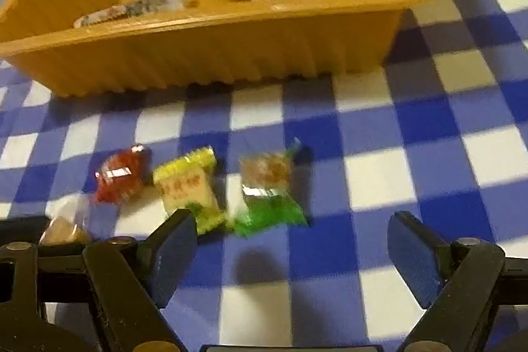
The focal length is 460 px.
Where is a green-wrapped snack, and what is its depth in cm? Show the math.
Pixel: (266, 172)
Opposite edges: (263, 153), (270, 227)
Apparent size = √((270 - 263)² + (227 - 153)²) = 74 px
Physical size ≈ 3.1 cm
Distance from the camera = focal length × physical size / apparent size = 460 × 3.1 / 74 = 19.3 cm
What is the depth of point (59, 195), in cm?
22.7
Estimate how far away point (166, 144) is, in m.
0.234
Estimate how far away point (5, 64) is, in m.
0.338
